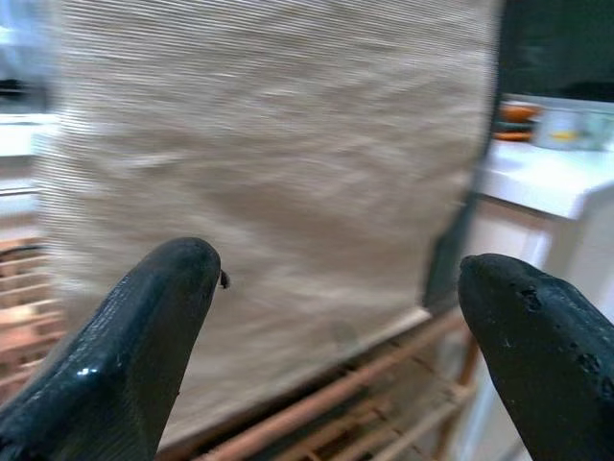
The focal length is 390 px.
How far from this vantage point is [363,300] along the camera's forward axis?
36.1 cm

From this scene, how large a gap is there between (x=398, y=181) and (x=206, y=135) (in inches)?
6.69

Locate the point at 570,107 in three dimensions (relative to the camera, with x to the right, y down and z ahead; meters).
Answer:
(0.567, -0.257, 0.822)

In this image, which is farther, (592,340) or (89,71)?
(89,71)

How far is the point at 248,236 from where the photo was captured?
10.12 inches

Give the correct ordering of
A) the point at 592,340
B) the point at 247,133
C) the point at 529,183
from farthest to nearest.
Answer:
the point at 529,183
the point at 247,133
the point at 592,340

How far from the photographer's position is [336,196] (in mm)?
287

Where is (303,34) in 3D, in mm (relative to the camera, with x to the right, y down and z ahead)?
(-1, -113, 225)

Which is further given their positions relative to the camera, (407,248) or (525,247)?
(525,247)

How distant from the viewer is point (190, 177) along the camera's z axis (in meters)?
0.220

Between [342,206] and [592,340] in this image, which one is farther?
[342,206]

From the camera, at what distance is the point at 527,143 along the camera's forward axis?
0.862 metres

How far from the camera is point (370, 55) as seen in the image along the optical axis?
25.7cm

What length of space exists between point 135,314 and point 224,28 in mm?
181

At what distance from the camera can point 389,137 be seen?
11.61 inches

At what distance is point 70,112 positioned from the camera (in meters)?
0.182

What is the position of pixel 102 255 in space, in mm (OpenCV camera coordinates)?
(-110, 15, 212)

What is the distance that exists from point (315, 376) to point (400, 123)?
0.768 feet

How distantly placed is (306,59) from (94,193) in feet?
0.461

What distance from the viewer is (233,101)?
0.217 metres

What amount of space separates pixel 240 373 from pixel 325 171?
0.544 ft

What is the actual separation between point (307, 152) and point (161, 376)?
0.203 m

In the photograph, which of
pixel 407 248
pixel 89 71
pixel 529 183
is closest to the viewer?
pixel 89 71
